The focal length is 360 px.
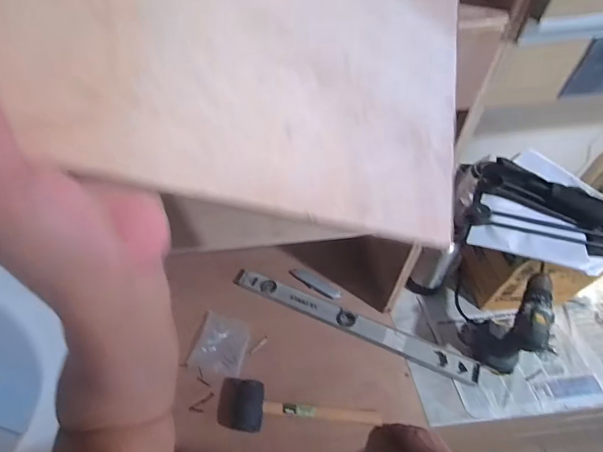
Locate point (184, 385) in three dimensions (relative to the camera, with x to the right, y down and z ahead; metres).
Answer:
(-0.278, 0.379, 0.820)

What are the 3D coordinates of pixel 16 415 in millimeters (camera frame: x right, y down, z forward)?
(-445, 297, 514)

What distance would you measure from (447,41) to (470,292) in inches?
31.10

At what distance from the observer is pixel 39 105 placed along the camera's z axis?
0.144 meters

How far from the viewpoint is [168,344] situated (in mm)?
285

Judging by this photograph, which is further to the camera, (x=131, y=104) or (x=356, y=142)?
(x=356, y=142)

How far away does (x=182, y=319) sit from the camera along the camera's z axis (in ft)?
3.048

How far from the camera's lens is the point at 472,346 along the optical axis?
915 millimetres

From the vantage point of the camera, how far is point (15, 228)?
0.131 metres

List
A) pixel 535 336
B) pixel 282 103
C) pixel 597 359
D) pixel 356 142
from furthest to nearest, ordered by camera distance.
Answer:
pixel 597 359, pixel 535 336, pixel 356 142, pixel 282 103

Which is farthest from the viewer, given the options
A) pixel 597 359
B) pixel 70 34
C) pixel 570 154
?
pixel 570 154

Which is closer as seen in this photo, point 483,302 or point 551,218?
point 551,218

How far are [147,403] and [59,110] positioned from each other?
0.828 feet

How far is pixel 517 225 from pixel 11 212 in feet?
2.989

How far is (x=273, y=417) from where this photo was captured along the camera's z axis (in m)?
0.780

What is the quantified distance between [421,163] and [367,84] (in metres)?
0.092

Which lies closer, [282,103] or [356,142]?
[282,103]

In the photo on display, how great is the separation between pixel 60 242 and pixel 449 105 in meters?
0.354

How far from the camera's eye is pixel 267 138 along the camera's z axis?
0.753ft

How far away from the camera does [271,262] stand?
41.36 inches

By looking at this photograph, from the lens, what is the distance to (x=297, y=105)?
246 mm

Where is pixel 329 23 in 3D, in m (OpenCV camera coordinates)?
(0.019, -0.151, 0.268)

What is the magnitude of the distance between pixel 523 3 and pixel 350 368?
755mm
